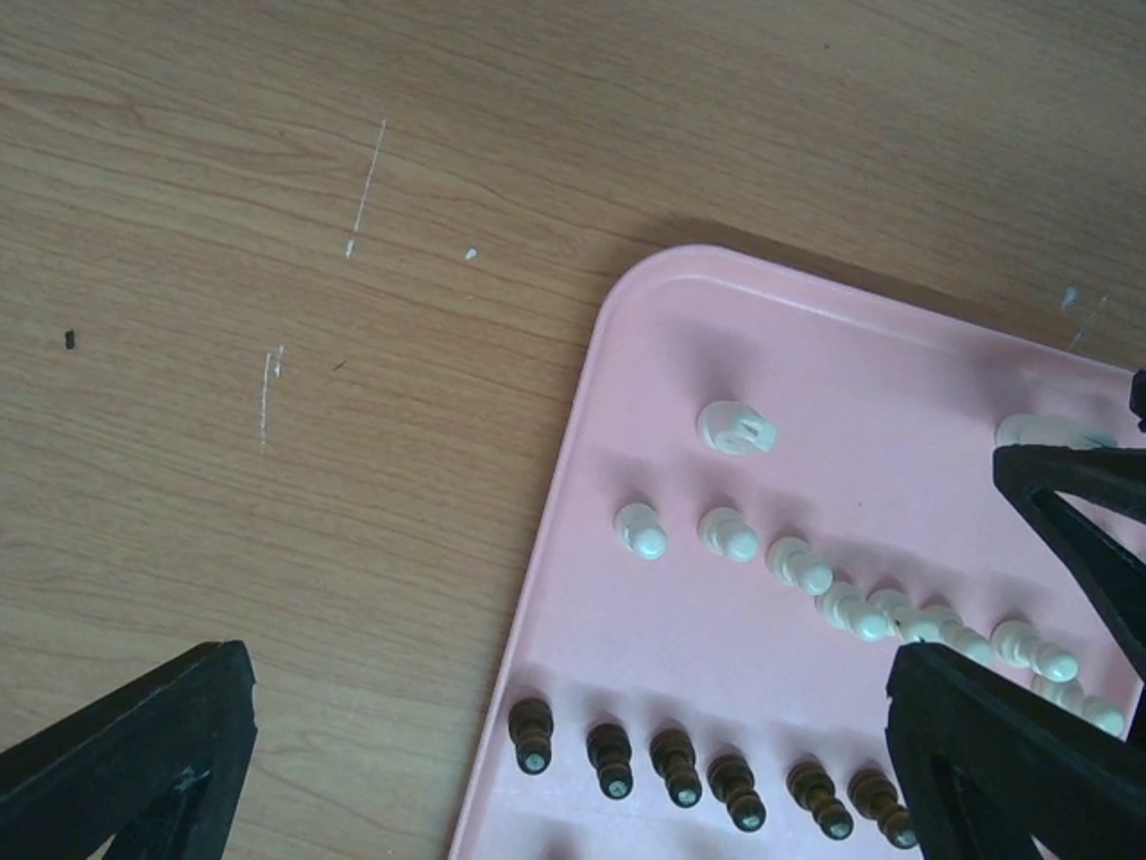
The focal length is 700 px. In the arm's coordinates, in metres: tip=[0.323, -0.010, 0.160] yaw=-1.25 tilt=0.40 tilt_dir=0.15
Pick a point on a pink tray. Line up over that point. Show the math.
Pink tray: at (885, 393)
Where the gripper would land: (541, 520)
Gap right in the picture ≈ 0.120 m
Gap up in the picture ≈ 0.041 m
Picture right, in the arm's axes = (cos(yaw), sin(yaw)) = (cos(-1.25), sin(-1.25)) = (0.315, -0.949)
Picture up, in the arm's axes = (-sin(yaw), cos(yaw)) = (0.949, 0.315)
Move = gap right × picture right + gap up × picture up = 0.120 × (0.315, -0.949) + 0.041 × (0.949, 0.315) = (0.077, -0.101) m
Goal = tip + move = (0.323, -0.010) + (0.077, -0.101) = (0.400, -0.111) m
Distance to move = √(0.077² + (-0.101)²) = 0.127 m
Lined up to begin with (within 0.02 m)? 0.127 ≥ 0.02, so no
